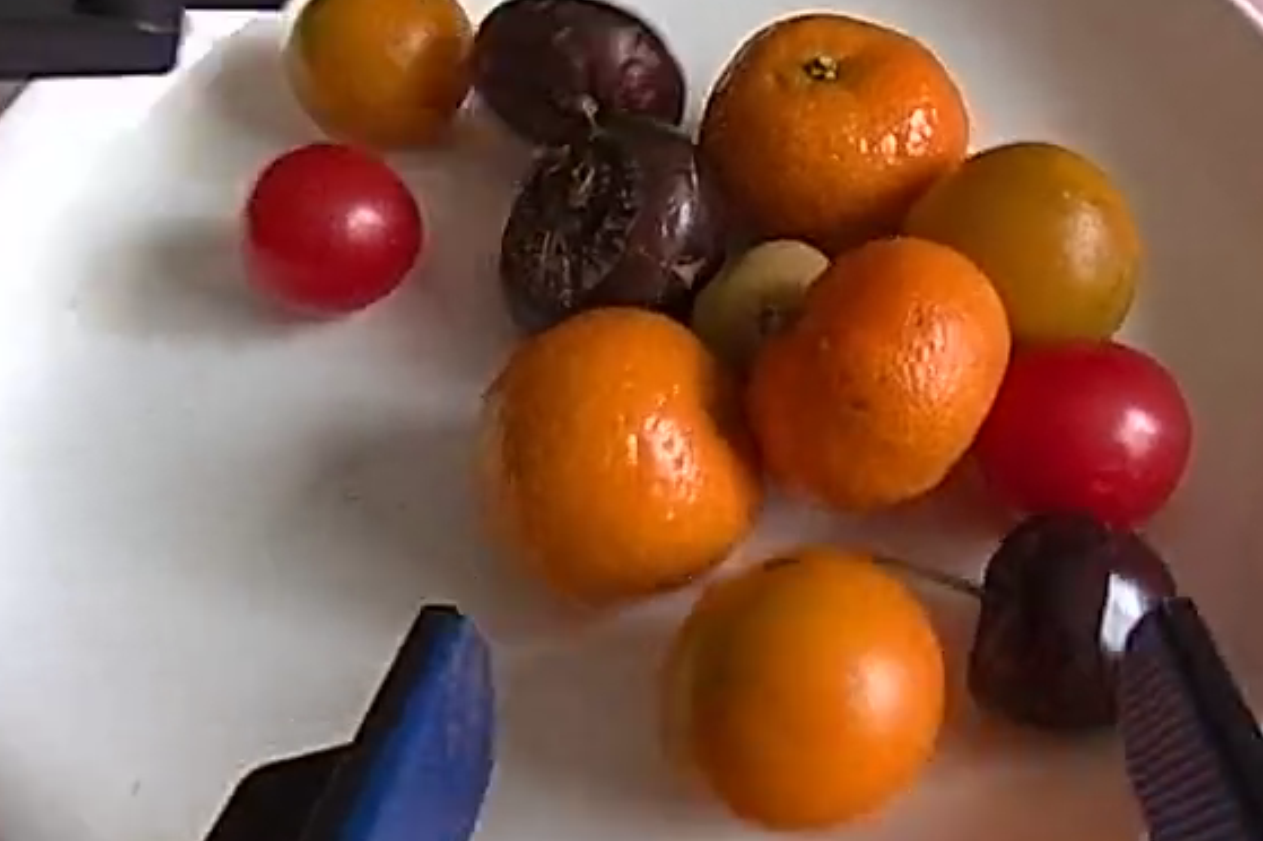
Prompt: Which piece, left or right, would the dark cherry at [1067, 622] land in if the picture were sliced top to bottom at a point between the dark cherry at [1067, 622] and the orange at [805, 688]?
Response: right

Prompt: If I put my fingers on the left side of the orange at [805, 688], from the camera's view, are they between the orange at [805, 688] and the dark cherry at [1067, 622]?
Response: no

